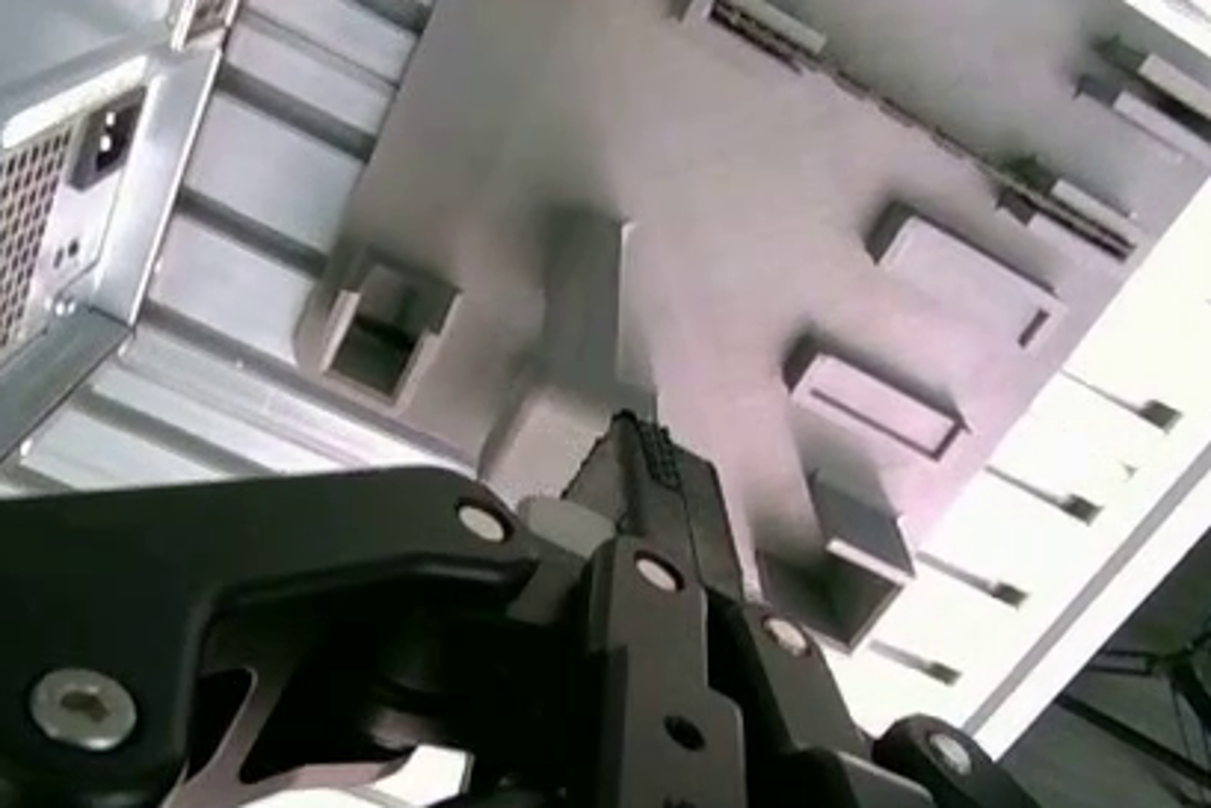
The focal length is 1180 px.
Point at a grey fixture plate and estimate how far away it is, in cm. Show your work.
Pixel: (561, 93)
Opposite edges: (420, 47), (1085, 329)
Size in the image = √((1085 − 420)² + (329 − 47)²) = 722 px
Actual size ≈ 21.6 cm
Distance = focal length × actual size ÷ size in the image = 1180 × 21.6 ÷ 722 = 35.3 cm
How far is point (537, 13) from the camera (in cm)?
32.1
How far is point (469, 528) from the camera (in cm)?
11.9
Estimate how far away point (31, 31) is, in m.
0.197
